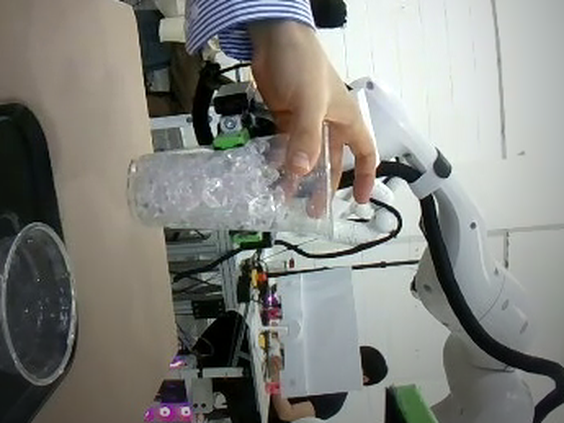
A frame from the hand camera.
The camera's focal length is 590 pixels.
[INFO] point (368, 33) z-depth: 366 centimetres.
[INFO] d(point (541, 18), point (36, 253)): 393 centimetres.
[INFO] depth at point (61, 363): 32 centimetres.
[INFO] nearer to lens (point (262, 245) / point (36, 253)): Point (36, 253).
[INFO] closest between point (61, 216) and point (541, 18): Point (61, 216).
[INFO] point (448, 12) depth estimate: 358 centimetres.
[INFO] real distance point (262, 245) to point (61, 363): 242 centimetres.
